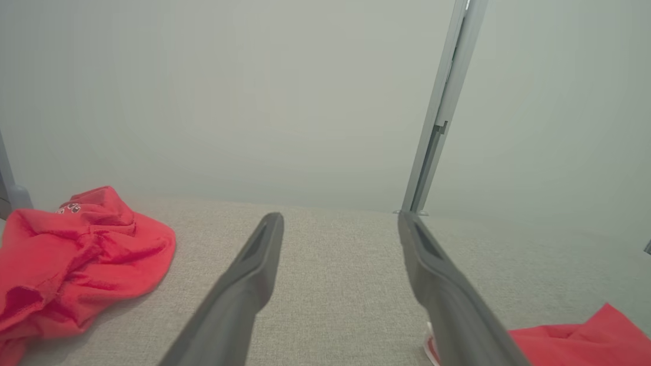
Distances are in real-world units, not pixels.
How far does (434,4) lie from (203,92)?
1.744 feet

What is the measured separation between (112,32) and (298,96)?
38.2cm

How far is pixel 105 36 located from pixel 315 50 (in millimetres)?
419

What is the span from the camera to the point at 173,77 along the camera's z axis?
0.640 metres

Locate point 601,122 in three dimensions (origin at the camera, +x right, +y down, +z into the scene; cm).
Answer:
(76.6, -17.0, 73.6)

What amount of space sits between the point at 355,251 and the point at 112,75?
24.89 inches

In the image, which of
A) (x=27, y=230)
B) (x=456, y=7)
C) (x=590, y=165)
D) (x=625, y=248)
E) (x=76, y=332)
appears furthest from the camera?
(x=590, y=165)

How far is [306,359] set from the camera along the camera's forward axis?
21.5cm

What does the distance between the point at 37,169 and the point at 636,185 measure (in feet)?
5.466

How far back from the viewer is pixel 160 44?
0.615 m

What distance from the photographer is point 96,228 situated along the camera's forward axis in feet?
0.926

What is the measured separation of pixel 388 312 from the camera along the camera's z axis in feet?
0.865

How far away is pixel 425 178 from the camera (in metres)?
0.780

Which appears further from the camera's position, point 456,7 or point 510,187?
point 510,187

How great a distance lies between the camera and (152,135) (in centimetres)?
68.1

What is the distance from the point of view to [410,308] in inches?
10.69

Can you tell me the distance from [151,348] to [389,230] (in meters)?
0.313

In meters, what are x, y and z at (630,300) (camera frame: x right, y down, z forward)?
(0.391, 0.150, 0.320)

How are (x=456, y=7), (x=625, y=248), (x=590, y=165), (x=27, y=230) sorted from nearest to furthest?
1. (x=27, y=230)
2. (x=625, y=248)
3. (x=456, y=7)
4. (x=590, y=165)

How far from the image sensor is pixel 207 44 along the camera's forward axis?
621mm

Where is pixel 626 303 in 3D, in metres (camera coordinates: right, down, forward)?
(0.375, 0.150, 0.311)

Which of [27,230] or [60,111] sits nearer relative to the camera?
[27,230]

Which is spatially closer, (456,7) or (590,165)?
(456,7)
